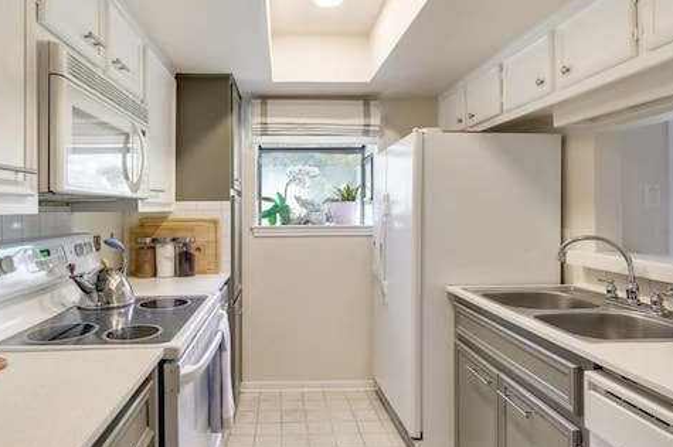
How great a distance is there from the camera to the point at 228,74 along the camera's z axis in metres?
2.69

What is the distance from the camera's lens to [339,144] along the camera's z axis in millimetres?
3535

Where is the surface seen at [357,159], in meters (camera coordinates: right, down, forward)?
(0.16, -0.52, 3.65)

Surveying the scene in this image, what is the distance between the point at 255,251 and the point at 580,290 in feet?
6.65

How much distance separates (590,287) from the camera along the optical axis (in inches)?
89.6

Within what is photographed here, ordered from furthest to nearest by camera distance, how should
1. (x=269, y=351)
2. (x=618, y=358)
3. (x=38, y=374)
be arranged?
(x=269, y=351)
(x=618, y=358)
(x=38, y=374)

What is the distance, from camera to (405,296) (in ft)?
8.17

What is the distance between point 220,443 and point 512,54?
7.92 feet

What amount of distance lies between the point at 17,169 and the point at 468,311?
6.27 ft

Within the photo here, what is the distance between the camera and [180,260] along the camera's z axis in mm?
2599

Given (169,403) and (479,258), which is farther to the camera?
(479,258)

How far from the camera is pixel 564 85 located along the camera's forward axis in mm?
1930

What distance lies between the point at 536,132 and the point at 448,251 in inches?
37.6

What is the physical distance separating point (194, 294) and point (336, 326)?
153cm

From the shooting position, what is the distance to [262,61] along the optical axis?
2.49 m

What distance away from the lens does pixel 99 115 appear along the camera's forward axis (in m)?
1.39

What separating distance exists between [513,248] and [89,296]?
2.02 meters

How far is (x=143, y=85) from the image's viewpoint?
77.9 inches

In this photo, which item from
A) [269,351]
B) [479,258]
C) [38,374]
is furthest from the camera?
[269,351]

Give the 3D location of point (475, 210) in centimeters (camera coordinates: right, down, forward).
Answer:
(71, -7, 239)

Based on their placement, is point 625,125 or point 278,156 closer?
point 625,125

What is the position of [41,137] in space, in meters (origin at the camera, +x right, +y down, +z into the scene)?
(-0.77, -0.22, 1.11)

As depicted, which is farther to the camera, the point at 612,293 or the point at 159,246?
the point at 159,246
